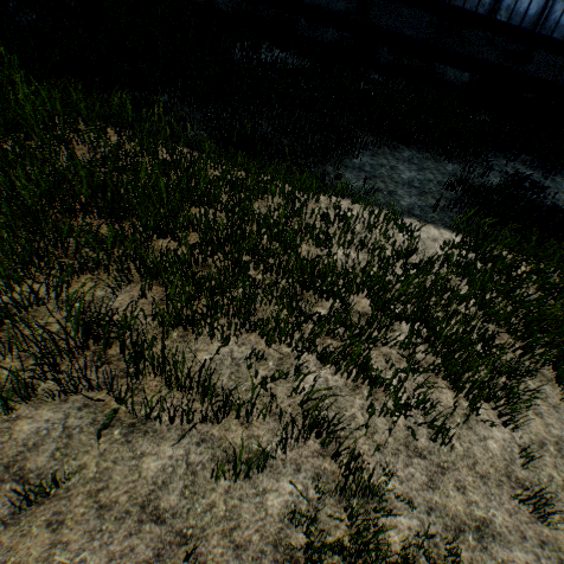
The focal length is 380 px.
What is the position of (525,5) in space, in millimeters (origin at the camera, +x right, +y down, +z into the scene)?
(7333, -8333, 10230)

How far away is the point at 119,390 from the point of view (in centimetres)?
350

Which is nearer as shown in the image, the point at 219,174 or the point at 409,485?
the point at 409,485

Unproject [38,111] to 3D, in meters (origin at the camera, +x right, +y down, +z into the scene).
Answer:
(-3.64, -2.60, 5.98)

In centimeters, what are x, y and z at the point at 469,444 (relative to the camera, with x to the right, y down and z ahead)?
(185, 158, 363)

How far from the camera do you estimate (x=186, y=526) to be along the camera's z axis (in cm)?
292

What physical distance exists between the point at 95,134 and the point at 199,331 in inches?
144

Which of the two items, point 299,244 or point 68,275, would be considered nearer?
point 68,275

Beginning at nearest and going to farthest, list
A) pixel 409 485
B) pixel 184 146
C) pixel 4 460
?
pixel 4 460, pixel 409 485, pixel 184 146

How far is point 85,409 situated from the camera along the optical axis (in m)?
3.36

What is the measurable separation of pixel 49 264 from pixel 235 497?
296cm

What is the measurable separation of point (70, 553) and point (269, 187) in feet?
14.3

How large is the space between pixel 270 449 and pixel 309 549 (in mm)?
740

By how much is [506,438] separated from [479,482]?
0.63 m

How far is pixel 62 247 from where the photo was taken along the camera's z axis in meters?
4.17

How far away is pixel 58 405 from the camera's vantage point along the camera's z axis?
335cm

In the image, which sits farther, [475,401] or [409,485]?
[475,401]

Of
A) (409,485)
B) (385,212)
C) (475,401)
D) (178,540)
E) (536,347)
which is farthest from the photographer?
(385,212)

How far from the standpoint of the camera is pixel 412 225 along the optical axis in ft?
19.8

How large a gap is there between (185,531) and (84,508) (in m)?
0.72

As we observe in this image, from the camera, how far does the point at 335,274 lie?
4586 millimetres

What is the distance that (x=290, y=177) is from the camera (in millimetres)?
6368

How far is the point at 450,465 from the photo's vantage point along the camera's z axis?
11.4ft
